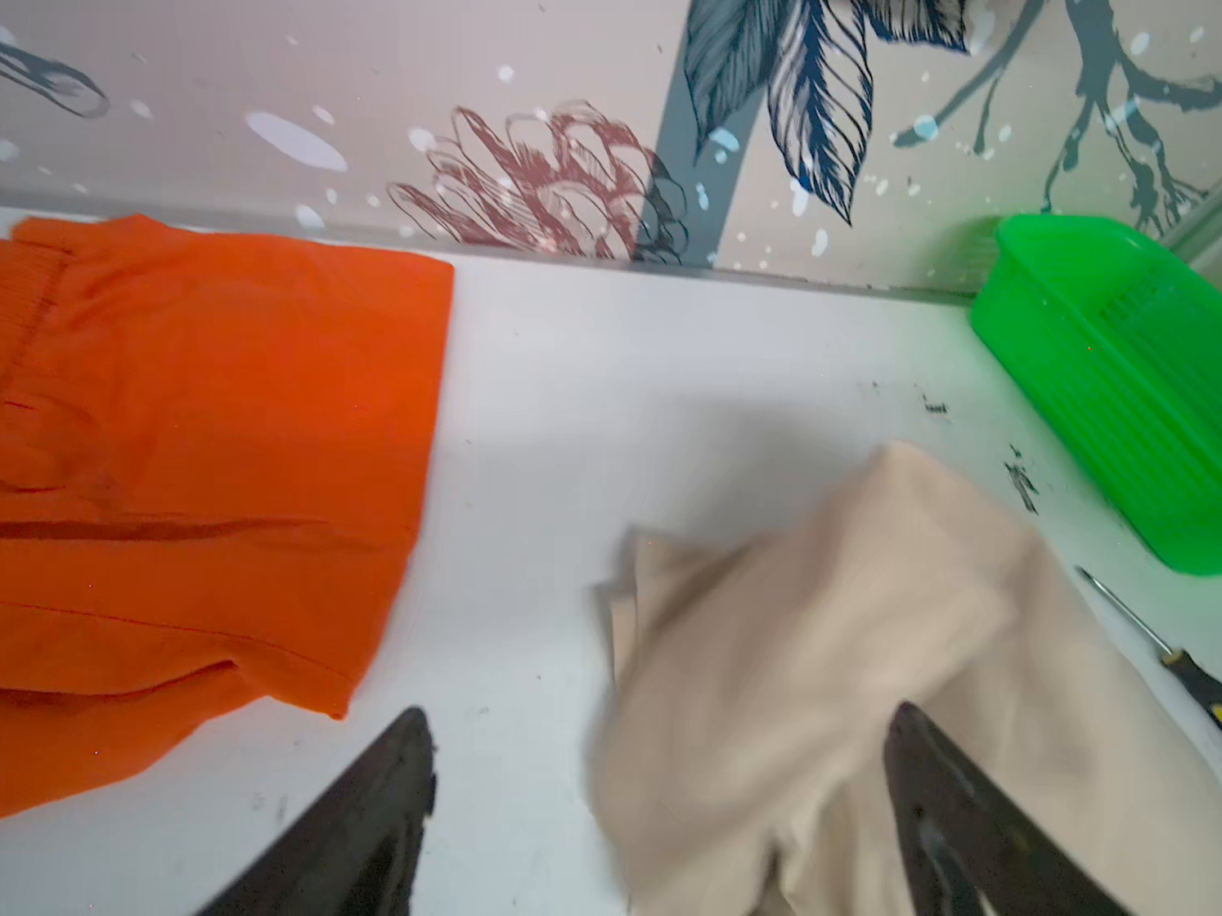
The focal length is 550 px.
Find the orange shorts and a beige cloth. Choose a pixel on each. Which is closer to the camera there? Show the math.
Orange shorts: at (154, 402), depth ≈ 30.5 cm
Beige cloth: at (787, 822), depth ≈ 21.7 cm
Depths: 21.7 < 30.5
Closer: beige cloth
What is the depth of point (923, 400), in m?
0.518
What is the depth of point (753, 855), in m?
0.225
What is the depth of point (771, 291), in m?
0.552
